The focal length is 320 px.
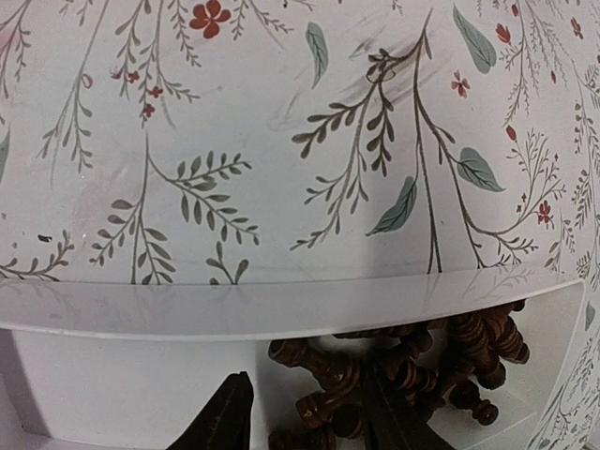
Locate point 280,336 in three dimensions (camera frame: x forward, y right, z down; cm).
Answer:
(7.3, -0.5, 2.7)

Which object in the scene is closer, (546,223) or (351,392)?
(351,392)

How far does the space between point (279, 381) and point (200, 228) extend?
0.06 metres

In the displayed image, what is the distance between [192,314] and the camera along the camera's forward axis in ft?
0.26

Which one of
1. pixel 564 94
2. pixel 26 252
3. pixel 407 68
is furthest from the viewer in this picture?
pixel 564 94

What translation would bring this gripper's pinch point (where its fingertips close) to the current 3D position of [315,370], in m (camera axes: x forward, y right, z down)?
(0.009, 0.003, -0.002)

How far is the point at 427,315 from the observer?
0.08 metres

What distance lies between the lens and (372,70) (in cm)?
10.6

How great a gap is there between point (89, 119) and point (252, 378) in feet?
0.35

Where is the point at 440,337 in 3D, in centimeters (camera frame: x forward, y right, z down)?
(12.6, 6.1, 5.1)

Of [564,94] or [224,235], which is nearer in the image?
[224,235]

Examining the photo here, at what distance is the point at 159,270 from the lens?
0.10 meters

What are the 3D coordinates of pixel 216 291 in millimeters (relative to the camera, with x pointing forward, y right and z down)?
(98, -27, 22)

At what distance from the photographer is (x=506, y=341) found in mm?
121

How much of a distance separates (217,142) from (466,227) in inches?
4.16

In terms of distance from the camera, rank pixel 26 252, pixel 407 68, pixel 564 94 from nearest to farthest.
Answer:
pixel 26 252 < pixel 407 68 < pixel 564 94

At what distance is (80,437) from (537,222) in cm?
24.7

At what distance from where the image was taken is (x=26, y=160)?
8.1 centimetres

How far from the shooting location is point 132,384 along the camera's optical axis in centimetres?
9.9

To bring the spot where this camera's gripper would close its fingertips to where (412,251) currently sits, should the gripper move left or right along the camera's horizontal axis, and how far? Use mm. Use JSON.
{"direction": "right", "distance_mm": 42}

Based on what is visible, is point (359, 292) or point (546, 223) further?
point (546, 223)

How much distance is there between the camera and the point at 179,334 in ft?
0.22

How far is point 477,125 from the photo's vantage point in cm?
12.1

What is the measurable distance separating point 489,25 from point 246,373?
0.18m

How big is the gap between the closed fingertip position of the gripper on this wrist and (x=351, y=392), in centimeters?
2.2

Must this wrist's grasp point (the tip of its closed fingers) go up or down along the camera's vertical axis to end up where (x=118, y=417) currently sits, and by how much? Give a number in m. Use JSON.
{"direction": "down", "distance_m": 0.027}

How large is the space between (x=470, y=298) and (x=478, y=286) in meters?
0.02
